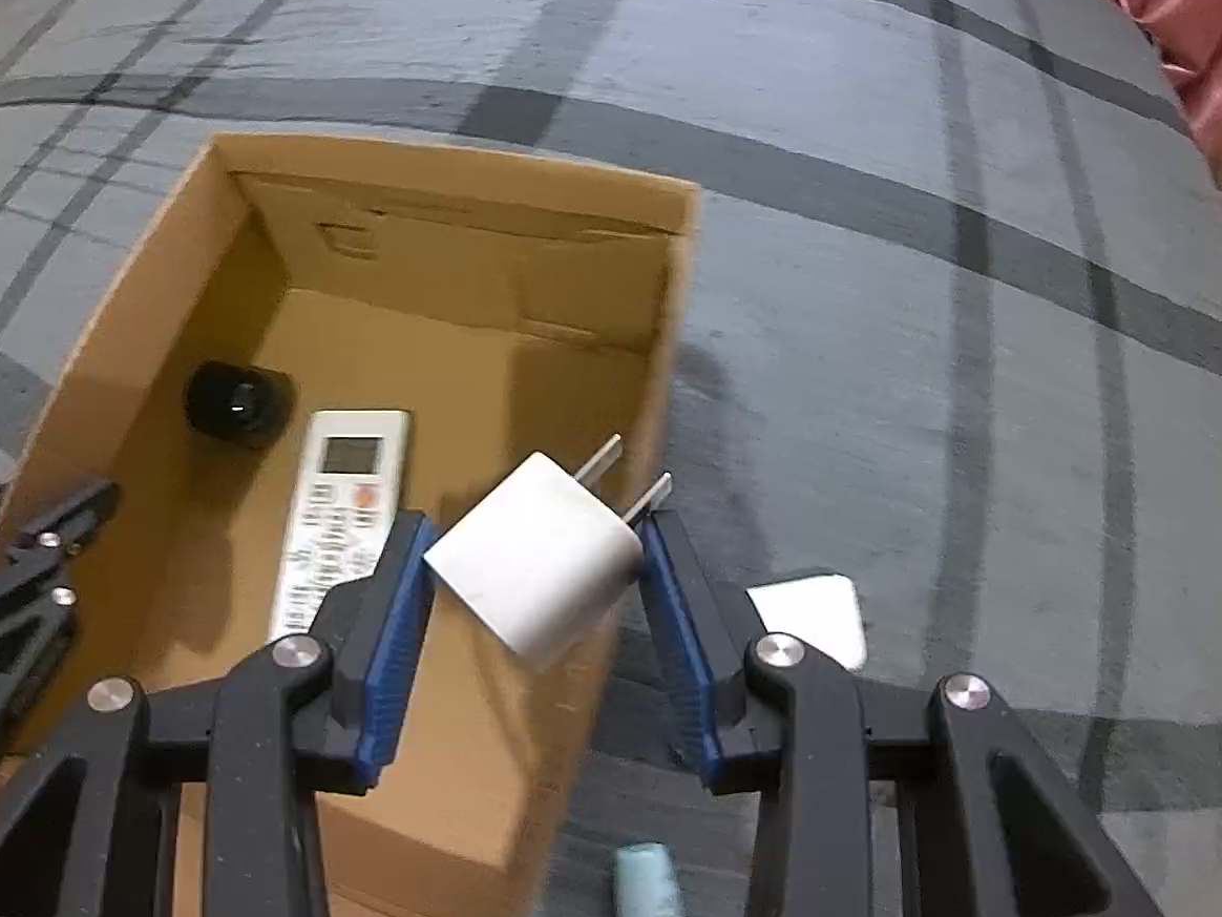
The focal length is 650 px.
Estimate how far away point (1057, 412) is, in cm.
27.8
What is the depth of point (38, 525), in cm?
17.7
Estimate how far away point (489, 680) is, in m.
0.243
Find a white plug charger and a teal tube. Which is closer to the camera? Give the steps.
White plug charger: pixel (527, 579), depth: about 10.2 cm
Teal tube: pixel (656, 905), depth: about 17.7 cm
Compare the depths: 10.2 < 17.7
Closer to the camera: white plug charger
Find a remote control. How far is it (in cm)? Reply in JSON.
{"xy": [342, 506], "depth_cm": 26.5}
